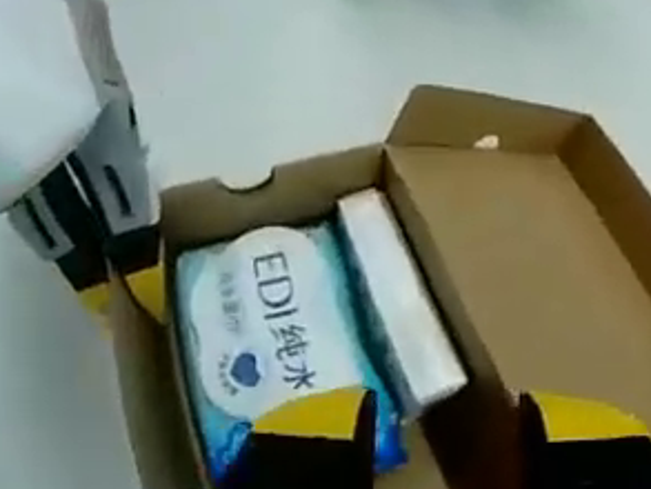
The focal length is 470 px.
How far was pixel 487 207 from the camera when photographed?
0.794 feet

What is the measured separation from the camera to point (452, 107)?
240mm

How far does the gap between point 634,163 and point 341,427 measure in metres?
0.424

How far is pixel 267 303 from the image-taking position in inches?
9.02

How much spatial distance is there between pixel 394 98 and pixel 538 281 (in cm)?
24.1

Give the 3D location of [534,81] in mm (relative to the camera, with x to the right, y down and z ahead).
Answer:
(215, -170, 434)

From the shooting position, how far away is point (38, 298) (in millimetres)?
286

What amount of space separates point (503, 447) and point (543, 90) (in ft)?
1.239

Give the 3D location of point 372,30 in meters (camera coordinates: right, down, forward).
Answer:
(0.043, -0.227, 0.463)

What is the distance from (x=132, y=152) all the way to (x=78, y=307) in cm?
15.5

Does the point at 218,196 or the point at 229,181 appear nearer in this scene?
the point at 218,196

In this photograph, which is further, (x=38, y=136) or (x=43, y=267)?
(x=43, y=267)

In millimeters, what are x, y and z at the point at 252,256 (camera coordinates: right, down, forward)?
(-38, 7, 244)

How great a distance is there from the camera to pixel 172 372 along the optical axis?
255 mm

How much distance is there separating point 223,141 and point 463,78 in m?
0.239

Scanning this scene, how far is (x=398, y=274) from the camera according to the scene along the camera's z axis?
9.18 inches

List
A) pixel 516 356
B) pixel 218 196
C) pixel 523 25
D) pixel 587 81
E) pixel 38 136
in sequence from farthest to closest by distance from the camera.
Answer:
pixel 523 25, pixel 587 81, pixel 218 196, pixel 516 356, pixel 38 136

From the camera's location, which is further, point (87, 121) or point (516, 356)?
point (516, 356)

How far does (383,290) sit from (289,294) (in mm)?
46

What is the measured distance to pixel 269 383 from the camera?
208mm

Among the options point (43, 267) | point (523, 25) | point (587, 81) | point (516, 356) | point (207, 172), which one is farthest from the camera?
point (523, 25)

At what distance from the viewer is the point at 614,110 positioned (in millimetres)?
419

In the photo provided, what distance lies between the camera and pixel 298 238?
0.819 ft
